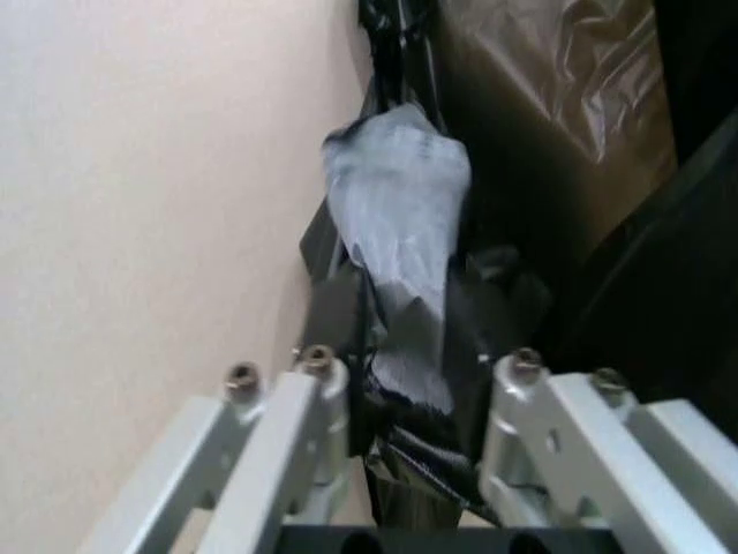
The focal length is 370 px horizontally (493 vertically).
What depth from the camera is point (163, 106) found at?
0.240 m

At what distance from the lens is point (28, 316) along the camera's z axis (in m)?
0.216

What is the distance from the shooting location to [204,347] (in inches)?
10.40

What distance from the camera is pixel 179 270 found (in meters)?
0.252

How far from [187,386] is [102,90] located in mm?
150

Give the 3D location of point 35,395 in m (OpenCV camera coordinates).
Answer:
(-0.196, 0.051, 0.220)

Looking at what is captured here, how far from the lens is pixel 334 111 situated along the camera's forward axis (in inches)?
11.67

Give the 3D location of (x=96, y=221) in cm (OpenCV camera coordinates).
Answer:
(-16.5, -2.7, 22.8)

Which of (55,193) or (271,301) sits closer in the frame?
(55,193)

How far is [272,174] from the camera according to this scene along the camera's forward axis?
0.910 ft

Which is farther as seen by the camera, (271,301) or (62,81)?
(271,301)

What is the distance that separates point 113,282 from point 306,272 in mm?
128

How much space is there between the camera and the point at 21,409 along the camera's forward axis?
0.218m

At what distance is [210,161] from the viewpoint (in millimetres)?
256

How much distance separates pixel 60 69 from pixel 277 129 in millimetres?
127

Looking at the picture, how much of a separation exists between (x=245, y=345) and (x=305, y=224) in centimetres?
8.2

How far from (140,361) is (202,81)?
0.146 m

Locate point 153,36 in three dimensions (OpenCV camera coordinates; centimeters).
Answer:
(-13.4, -11.5, 23.4)

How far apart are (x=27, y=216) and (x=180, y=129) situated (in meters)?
0.092

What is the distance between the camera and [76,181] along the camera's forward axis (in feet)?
0.727
